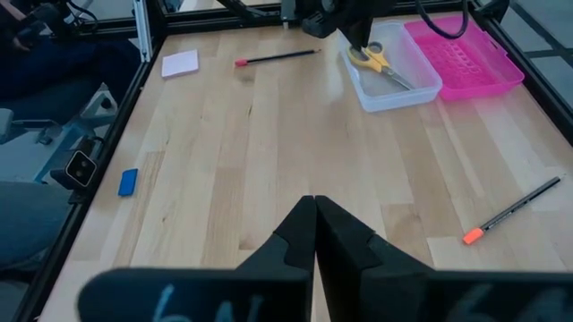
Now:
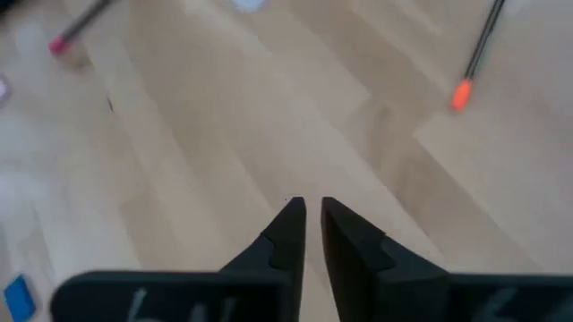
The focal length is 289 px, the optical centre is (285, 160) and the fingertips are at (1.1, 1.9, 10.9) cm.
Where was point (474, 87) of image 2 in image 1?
[484, 237]
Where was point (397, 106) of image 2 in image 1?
[426, 219]
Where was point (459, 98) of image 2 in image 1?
[470, 236]
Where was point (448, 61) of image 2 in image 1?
[475, 212]
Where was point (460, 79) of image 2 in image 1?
[477, 226]
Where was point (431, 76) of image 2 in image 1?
[459, 214]
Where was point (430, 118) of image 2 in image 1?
[444, 237]
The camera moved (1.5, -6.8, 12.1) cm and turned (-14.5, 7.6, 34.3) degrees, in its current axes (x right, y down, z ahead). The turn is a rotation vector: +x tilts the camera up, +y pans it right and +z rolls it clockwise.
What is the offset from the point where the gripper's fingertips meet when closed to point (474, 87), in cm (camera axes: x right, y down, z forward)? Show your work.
Match in image 1: (484, 237)
Lens distortion: small
Without the rotation = (484, 237) rotated by (14.5, -7.6, -34.3) degrees = (423, 58)
Disparity in x = 423 - 474 = -51 px
Pixels from centre = 423 - 285 = 138 px
Depth = (focal length × move right - pixels from centre × move ahead) / disparity = (289 × 1.5 - 138 × 12.1) / (-51) = (433.5 - 1669.8) / (-51) = -1236.3 / (-51) = 24.2 cm
Right of the camera ≈ 16.1 cm
Down from the camera ≈ -6.2 cm
Offset = (right, down, depth) - fingertips = (16.1, -6.2, 24.2) - (1.1, 1.9, 10.9) = (15.0, -8.1, 13.3) cm
If I closed now, would that point be between the fingertips? no
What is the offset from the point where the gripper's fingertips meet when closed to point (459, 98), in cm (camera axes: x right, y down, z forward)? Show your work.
Match in image 1: (470, 236)
Lens distortion: small
Without the rotation = (470, 236) rotated by (14.5, -7.6, -34.3) degrees = (413, 64)
Disparity in x = 413 - 459 = -46 px
Pixels from centre = 413 - 285 = 128 px
Depth = (focal length × move right - pixels from centre × move ahead) / disparity = (289 × 1.5 - 128 × 12.1) / (-46) = (433.5 - 1548.8) / (-46) = -1115.3 / (-46) = 24.2 cm
Right of the camera ≈ 14.7 cm
Down from the camera ≈ -5.2 cm
Offset = (right, down, depth) - fingertips = (14.7, -5.2, 24.2) - (1.1, 1.9, 10.9) = (13.6, -7.1, 13.3) cm
If I closed now, would that point be between the fingertips? no
